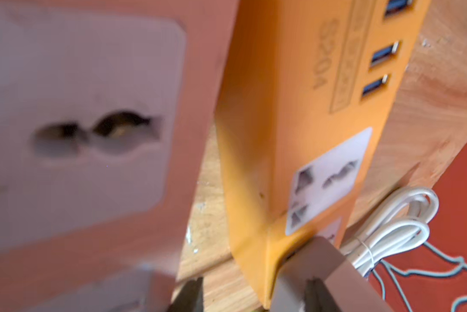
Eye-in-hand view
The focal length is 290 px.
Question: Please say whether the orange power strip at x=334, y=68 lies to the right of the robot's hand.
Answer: Yes.

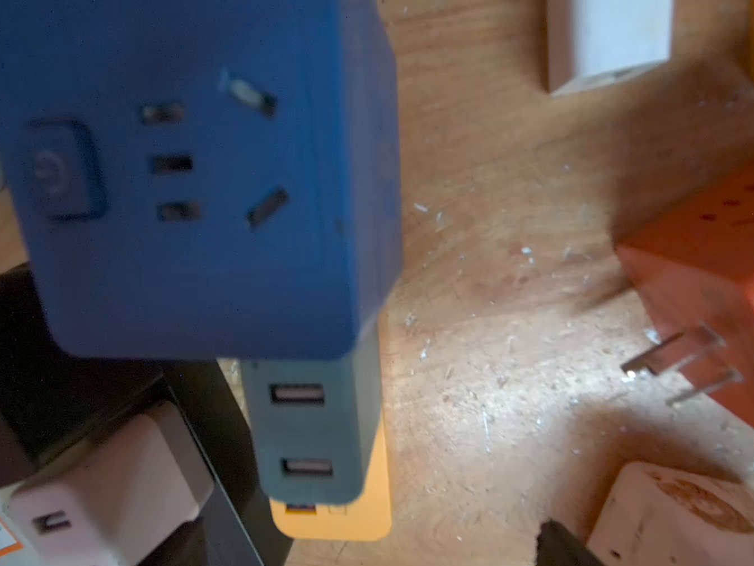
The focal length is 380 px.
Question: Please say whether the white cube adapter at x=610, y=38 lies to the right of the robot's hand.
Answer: Yes.

